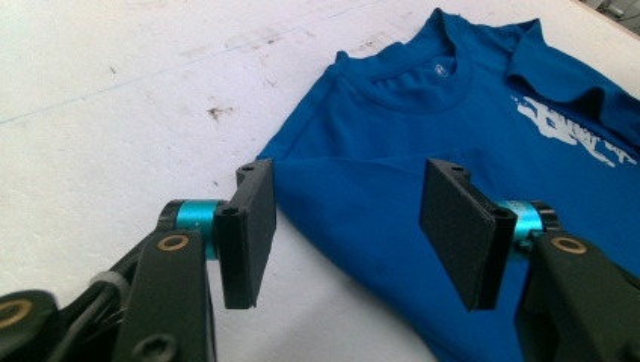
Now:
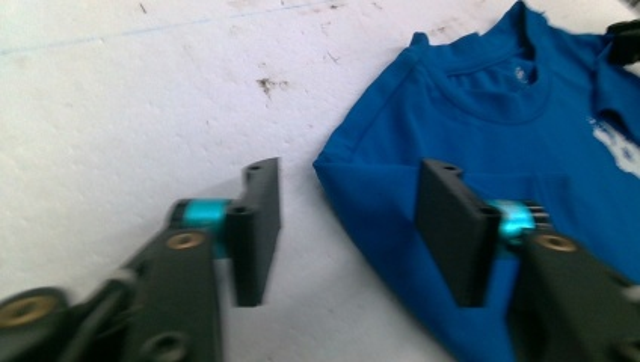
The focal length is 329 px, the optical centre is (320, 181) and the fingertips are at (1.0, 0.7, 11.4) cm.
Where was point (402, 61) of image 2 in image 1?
[326, 76]
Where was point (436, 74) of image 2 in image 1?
[358, 82]
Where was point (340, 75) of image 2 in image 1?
[277, 95]
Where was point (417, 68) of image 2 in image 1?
[338, 80]
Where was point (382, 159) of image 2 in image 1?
[313, 155]
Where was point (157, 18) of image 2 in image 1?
[124, 76]
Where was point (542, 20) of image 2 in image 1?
[462, 20]
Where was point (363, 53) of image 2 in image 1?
[297, 75]
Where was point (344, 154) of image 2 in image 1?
[279, 157]
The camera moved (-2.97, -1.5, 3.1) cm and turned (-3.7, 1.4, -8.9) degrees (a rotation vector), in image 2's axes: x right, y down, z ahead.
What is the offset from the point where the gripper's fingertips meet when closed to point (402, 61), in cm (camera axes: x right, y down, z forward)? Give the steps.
Same point in image 1: (326, 76)
Lens distortion: small
With the camera's turn undone = (326, 76) rotated by (3.7, -1.4, 8.9) degrees = (336, 54)
Parallax in x = 336 - 402 = -66 px
Pixels from centre = 336 - 320 = 16 px
Depth = (focal length × move right - pixels from centre × move ahead) / parallax = (329 × (-2.97) - 16 × 3.1) / (-66) = (-977.13 - 49.6) / (-66) = -1026.73 / (-66) = 15.6 cm
Right of the camera = (x - centre x) × depth / focal length = (402 - 320) × 15.6 / 329 = 3.9 cm
Down from the camera = (y - centre y) × depth / focal length = (61 - 181) × 15.6 / 329 = -5.7 cm
Offset = (right, down, depth) - fingertips = (3.9, -5.7, 15.6) - (1.0, 0.7, 11.4) = (2.9, -6.4, 4.2) cm
Between the fingers? no
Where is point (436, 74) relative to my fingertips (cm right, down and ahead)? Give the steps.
Same point in image 1: (358, 82)
Lens distortion: small
With the camera's turn undone = (358, 82) rotated by (3.7, -1.4, 8.9) degrees = (367, 65)
Parallax in x = 367 - 436 = -69 px
Pixels from centre = 367 - 320 = 47 px
Depth = (focal length × move right - pixels from centre × move ahead) / parallax = (329 × (-2.97) - 47 × 3.1) / (-69) = (-977.13 - 145.7) / (-69) = -1122.83 / (-69) = 16.3 cm
Right of the camera = (x - centre x) × depth / focal length = (436 - 320) × 16.3 / 329 = 5.7 cm
Down from the camera = (y - centre y) × depth / focal length = (74 - 181) × 16.3 / 329 = -5.3 cm
Offset = (right, down, depth) - fingertips = (5.7, -5.3, 16.3) - (1.0, 0.7, 11.4) = (4.7, -6.0, 4.9) cm
Between the fingers? no
